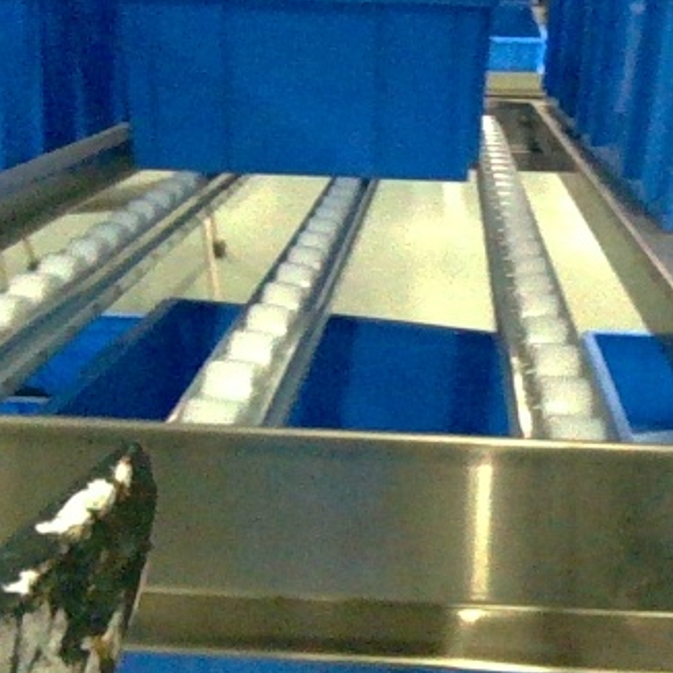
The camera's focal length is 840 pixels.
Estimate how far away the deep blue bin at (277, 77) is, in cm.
75.2
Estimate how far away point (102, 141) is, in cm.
75.4
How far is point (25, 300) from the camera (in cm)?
47.4
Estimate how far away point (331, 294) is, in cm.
53.5
